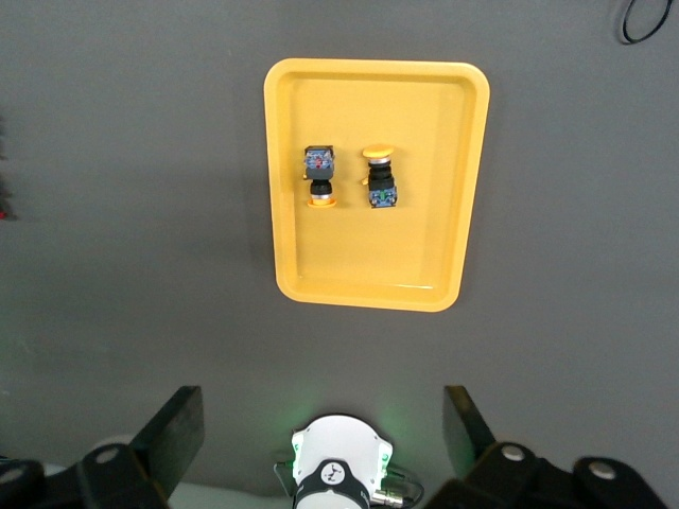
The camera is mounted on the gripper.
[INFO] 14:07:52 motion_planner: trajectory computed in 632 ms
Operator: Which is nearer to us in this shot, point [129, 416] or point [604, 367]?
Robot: Point [604, 367]
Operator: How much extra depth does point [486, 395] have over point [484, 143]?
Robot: 6.7 inches
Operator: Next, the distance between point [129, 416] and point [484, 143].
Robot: 32.3 inches
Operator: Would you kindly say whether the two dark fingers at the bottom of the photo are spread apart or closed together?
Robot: The two fingers are spread apart.
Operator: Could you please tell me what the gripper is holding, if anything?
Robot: The gripper isn't holding anything.
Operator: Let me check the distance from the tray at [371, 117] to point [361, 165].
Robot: 2.5 inches
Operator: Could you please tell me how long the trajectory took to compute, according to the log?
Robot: 632 ms
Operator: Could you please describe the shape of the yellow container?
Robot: Rectangular with rounded corners
